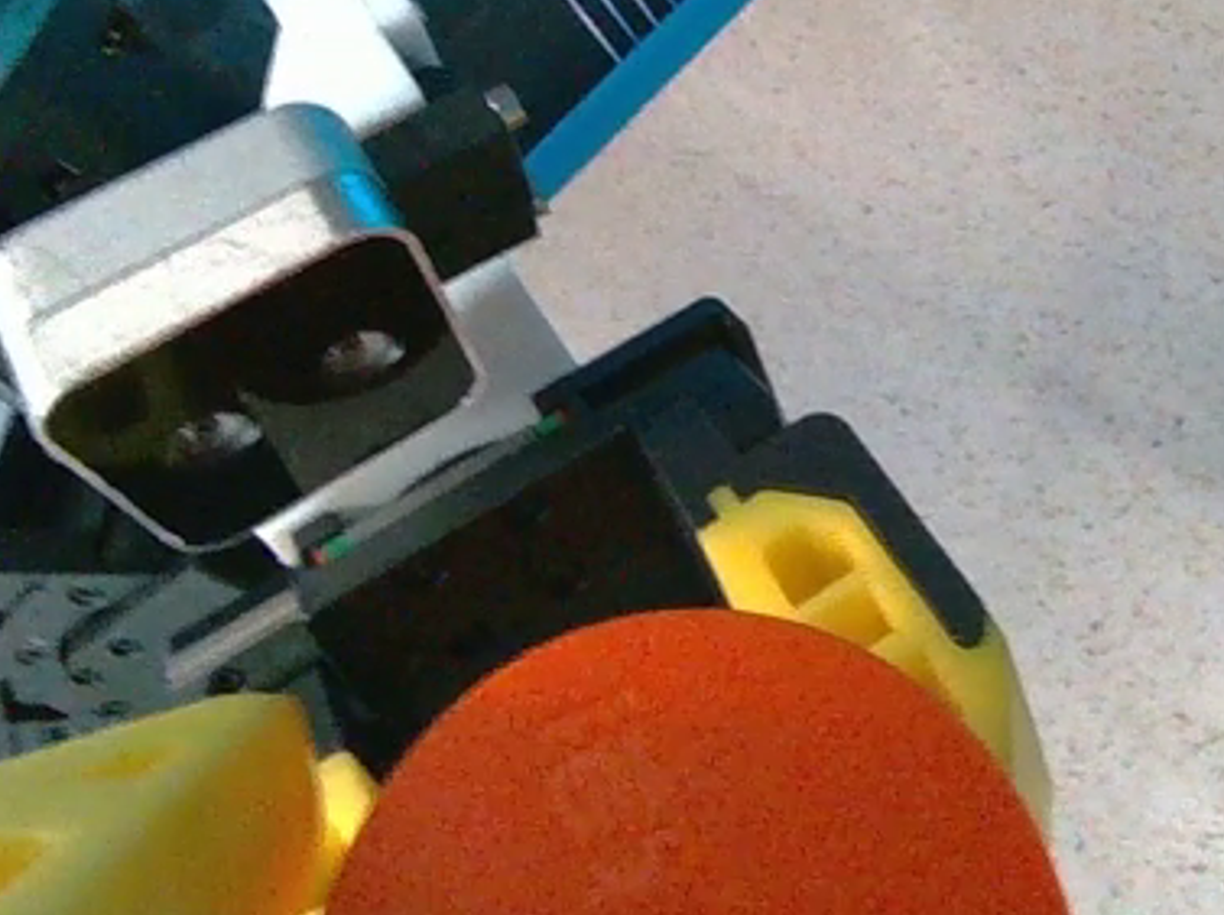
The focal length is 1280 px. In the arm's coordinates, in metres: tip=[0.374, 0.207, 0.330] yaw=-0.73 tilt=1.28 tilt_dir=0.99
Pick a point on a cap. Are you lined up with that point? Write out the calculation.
Cap: pixel (689, 861)
Going straight down, the gripper lands at: (806, 757)
Gap right in the image ≈ -0.003 m
Gap up in the image ≈ -0.010 m
Image right, in the arm's axes = (cos(yaw), sin(yaw)) = (cos(-0.73), sin(-0.73)) = (0.745, -0.667)
Image up, in the arm's axes = (-sin(yaw), cos(yaw)) = (0.667, 0.745)
Move = gap right × image right + gap up × image up = -0.003 × (0.745, -0.667) + (-0.010) × (0.667, 0.745) = (-0.009, -0.005) m
Goal = tip + move = (0.374, 0.207) + (-0.009, -0.005) = (0.365, 0.202) m
Distance to move = √((-0.009)² + (-0.005)²) = 0.010 m
Lined up (within 0.02 m)? 0.010 < 0.02, so yes
